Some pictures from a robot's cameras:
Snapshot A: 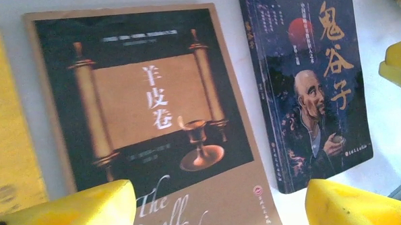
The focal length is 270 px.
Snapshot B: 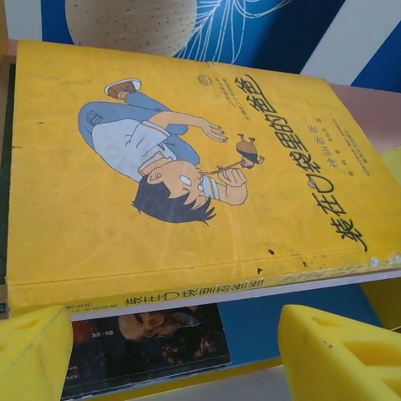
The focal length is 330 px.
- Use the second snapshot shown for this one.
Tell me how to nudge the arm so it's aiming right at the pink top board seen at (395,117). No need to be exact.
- right 9 inches, up 0 inches
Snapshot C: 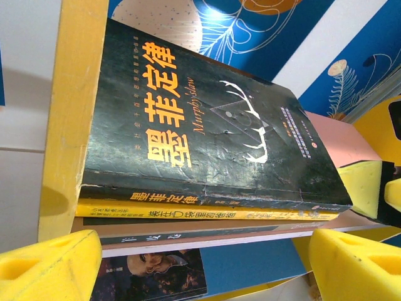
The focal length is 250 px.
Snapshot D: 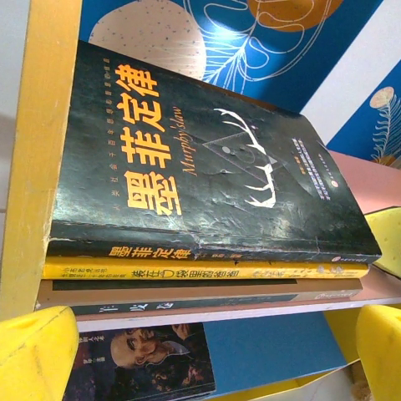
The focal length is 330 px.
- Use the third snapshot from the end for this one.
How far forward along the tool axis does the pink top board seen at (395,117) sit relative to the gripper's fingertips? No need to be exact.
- about 10 inches
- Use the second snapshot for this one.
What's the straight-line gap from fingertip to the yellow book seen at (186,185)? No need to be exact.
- about 3 inches
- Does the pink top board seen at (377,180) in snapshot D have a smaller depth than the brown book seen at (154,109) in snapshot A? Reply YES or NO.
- NO
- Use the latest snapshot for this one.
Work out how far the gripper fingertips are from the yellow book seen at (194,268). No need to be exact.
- about 3 inches
